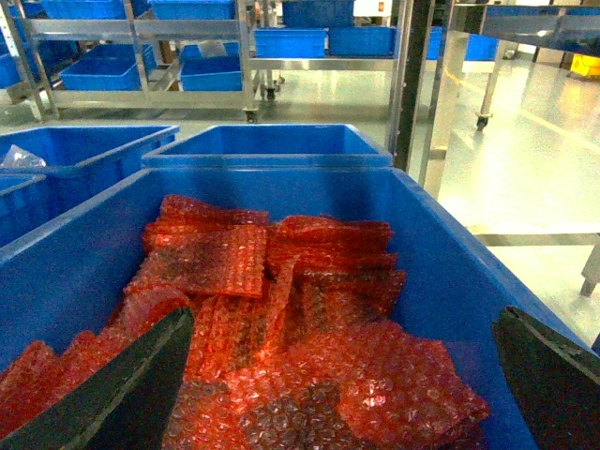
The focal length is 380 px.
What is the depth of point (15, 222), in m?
0.430
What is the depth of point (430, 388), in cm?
22.7
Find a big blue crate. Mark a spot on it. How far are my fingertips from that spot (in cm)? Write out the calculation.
Where the fingertips would meet: at (339, 318), depth: about 10.1 cm
Big blue crate: at (226, 145), depth: about 93.8 cm
Ahead = object depth - fingertip depth = 93.8 - 10.1 = 83.7 cm
Right of the fingertips: about -20.7 cm
Down from the fingertips: about -24.0 cm
Total distance = sqrt(ahead^2 + right^2 + down^2) = sqrt(83.7^2 + (-20.7)^2 + (-24.0)^2) = 89.5 cm
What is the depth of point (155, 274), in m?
0.384
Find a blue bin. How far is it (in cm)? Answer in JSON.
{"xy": [90, 168], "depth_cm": 54.3}
